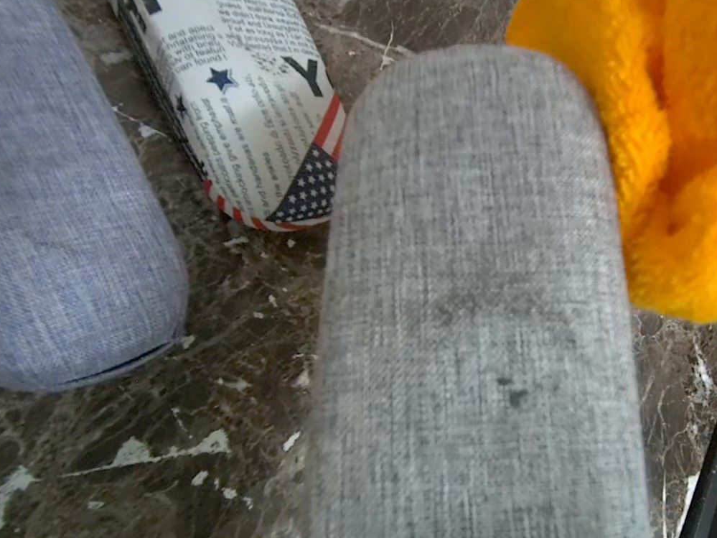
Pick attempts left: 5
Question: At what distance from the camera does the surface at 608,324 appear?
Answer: 0.078 metres

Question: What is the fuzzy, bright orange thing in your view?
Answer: It is a piece of soft, plush orange fabric, only partly in view.

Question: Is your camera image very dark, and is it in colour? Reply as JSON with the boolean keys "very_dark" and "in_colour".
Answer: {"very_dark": false, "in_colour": true}

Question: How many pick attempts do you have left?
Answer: 5 attempts

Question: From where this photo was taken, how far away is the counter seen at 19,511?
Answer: 0.158 metres

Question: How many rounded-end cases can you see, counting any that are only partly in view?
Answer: Three cases

